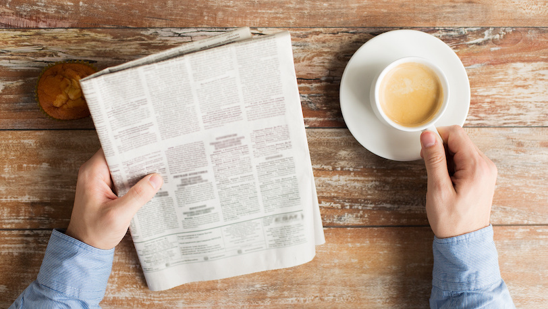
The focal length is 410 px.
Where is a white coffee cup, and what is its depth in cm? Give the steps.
Pixel: (430, 117)
Endpoints: (370, 96), (448, 94)
Size in pixels = √((448 - 370)² + (96 - 94)²) = 78 px
Physical size ≈ 9.1 cm
Distance from the camera = focal length · physical size / size in pixels = 410 · 9.1 / 78 = 47.8 cm
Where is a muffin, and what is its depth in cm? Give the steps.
Pixel: (63, 90)
Endpoints: (59, 118), (69, 62)
Size in pixels = √((69 - 59)² + (118 - 62)²) = 57 px
Physical size ≈ 7.0 cm
Distance from the camera = focal length · physical size / size in pixels = 410 · 7.0 / 57 = 50.4 cm
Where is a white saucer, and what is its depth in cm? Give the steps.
Pixel: (373, 66)
Endpoints: (354, 136), (445, 43)
Size in pixels = √((445 - 354)² + (136 - 43)²) = 130 px
Physical size ≈ 16.0 cm
Distance from the camera = focal length · physical size / size in pixels = 410 · 16.0 / 130 = 50.5 cm
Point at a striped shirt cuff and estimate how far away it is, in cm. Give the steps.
Pixel: (75, 268)
Endpoints: (45, 253), (106, 282)
Size in pixels = √((106 - 45)² + (282 - 253)²) = 68 px
Physical size ≈ 8.2 cm
Distance from the camera = focal length · physical size / size in pixels = 410 · 8.2 / 68 = 49.4 cm
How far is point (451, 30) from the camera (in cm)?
52.7
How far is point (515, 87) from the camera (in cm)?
53.2
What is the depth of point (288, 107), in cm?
48.6
